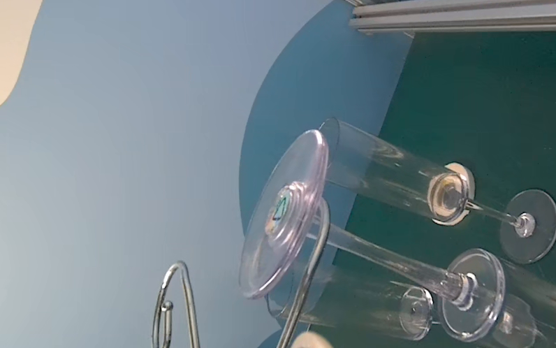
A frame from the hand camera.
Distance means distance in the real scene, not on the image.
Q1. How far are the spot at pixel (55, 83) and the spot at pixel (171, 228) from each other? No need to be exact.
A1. Approximately 252mm

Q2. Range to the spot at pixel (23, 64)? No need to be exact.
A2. Approximately 681mm

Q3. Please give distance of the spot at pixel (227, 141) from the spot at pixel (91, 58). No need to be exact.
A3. Approximately 216mm

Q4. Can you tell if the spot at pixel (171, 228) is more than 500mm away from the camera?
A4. Yes

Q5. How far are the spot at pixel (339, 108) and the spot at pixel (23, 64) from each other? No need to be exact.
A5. Approximately 460mm

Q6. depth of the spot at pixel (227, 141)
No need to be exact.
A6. Approximately 773mm

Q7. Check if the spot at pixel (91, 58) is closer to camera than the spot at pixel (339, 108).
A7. Yes

